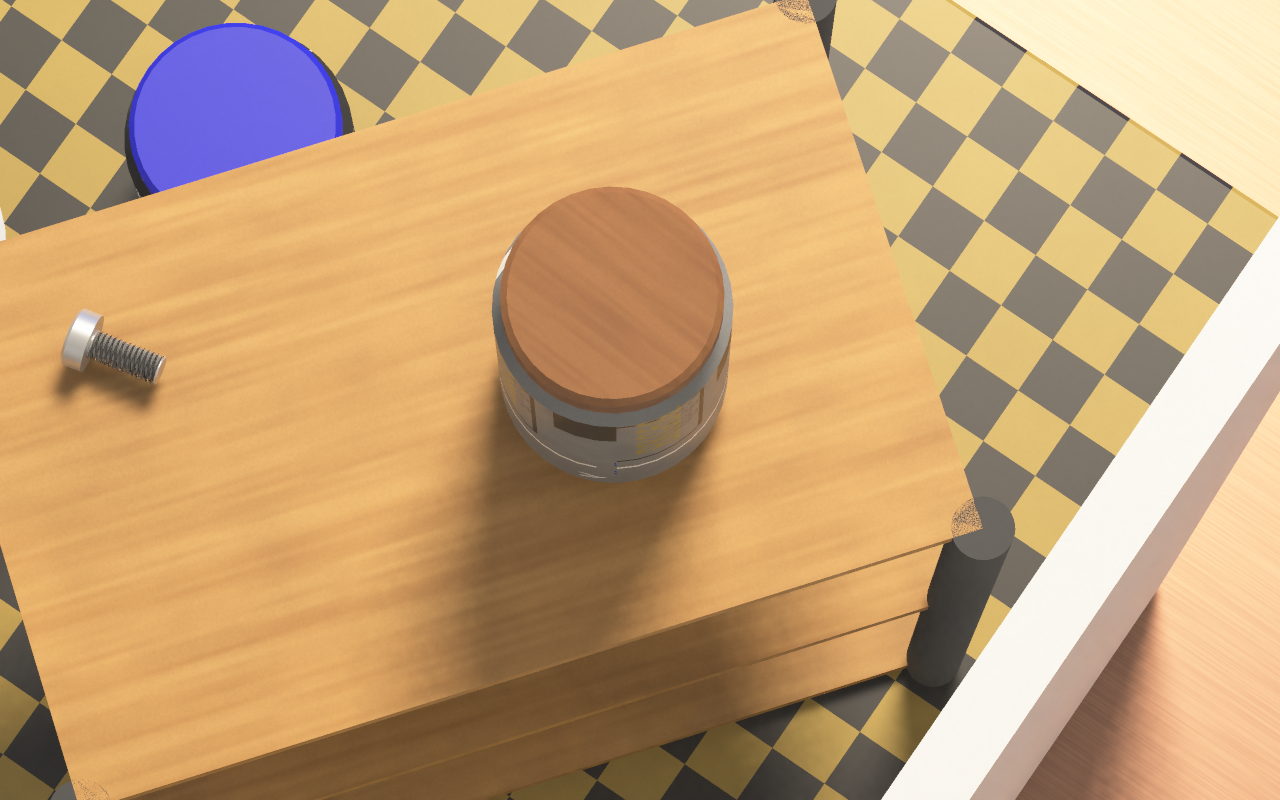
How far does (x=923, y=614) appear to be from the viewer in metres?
1.99

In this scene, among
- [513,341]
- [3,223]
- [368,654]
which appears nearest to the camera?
[513,341]

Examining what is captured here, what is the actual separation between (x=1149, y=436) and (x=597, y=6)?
1.954 feet

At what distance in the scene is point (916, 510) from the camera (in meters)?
1.81

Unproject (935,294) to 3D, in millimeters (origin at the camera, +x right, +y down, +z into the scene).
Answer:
(110, -39, 2139)

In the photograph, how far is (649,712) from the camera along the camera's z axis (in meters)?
2.10

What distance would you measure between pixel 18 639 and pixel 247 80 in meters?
0.23

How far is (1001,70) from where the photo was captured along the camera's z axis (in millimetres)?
2154

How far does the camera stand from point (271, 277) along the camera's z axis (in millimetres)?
1822

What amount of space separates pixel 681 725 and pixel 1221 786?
3.072 ft

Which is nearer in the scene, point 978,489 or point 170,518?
point 170,518

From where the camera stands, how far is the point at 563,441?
68.88 inches

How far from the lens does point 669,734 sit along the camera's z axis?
2103 mm

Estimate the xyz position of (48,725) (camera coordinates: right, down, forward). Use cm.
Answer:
(-21.7, 11.9, 211.1)

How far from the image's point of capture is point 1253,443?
3.02 m

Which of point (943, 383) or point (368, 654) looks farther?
point (943, 383)

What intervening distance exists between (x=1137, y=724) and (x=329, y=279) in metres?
1.25
